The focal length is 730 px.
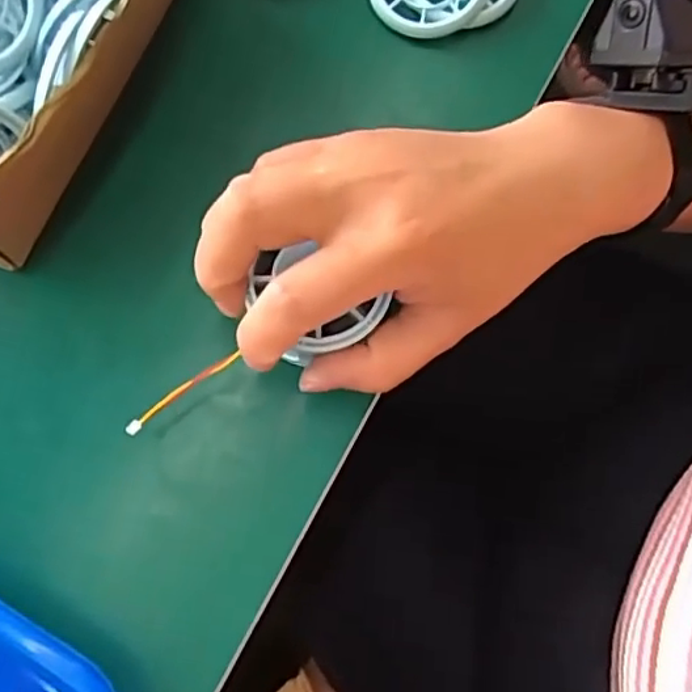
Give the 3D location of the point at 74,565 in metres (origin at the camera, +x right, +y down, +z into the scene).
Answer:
(-0.110, 0.088, 0.298)

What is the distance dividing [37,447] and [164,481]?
5.5 cm

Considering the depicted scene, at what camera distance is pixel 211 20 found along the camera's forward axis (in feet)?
1.109

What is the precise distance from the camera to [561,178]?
27.4 cm

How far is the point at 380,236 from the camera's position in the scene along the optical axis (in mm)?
236

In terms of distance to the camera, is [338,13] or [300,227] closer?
[300,227]

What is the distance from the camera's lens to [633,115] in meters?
0.294

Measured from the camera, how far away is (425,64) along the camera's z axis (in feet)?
1.149

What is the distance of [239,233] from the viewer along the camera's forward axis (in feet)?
0.769

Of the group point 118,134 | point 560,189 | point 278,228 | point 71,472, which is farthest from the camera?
point 118,134

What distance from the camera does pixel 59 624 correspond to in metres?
0.290

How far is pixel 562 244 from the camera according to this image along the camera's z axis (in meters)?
0.282

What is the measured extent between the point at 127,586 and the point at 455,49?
0.283 meters

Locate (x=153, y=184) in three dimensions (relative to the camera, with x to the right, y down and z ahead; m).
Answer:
(-0.094, -0.079, 0.345)

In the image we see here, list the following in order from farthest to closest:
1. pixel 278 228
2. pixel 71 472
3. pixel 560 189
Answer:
pixel 71 472
pixel 560 189
pixel 278 228

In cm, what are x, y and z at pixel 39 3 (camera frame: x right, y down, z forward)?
(-11.9, -13.3, 26.4)

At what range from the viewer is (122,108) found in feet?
1.110

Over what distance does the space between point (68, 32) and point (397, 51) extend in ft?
0.513

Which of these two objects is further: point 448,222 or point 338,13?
point 338,13

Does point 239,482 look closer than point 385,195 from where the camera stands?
No

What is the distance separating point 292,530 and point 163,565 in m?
0.056

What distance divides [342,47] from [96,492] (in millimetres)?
232
